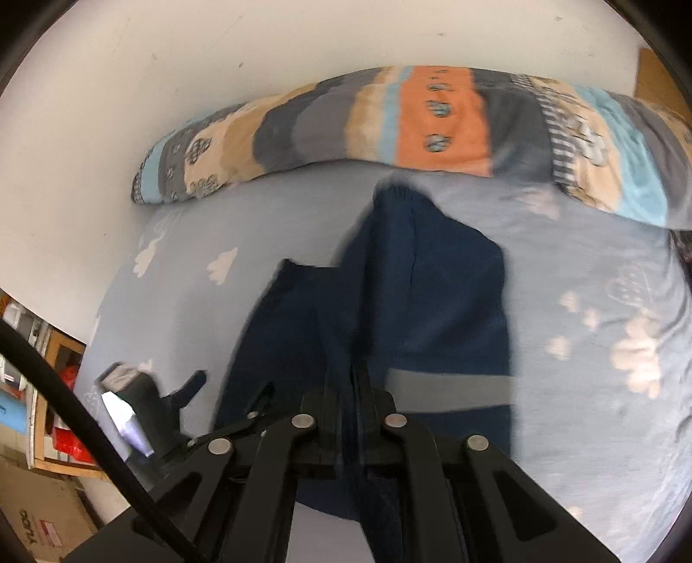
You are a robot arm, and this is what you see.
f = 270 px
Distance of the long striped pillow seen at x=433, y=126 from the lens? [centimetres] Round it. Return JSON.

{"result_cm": 40}

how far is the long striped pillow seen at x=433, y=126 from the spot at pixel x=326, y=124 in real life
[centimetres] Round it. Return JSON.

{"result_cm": 22}

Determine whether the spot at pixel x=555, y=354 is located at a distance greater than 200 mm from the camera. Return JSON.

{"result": true}

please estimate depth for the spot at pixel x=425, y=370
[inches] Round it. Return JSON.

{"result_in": 11}

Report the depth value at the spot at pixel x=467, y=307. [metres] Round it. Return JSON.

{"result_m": 0.29}

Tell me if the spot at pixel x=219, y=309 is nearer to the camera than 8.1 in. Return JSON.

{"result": false}

